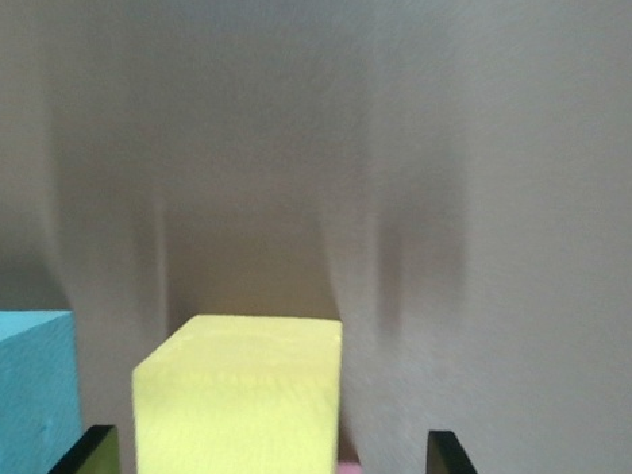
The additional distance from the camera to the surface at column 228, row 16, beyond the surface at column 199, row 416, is 6 cm.
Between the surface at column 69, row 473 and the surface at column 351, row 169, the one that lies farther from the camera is the surface at column 351, row 169.
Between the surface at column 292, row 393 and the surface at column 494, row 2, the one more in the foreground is the surface at column 292, row 393.
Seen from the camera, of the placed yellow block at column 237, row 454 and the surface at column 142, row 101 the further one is the surface at column 142, row 101.
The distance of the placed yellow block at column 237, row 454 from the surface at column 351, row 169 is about 11 cm.
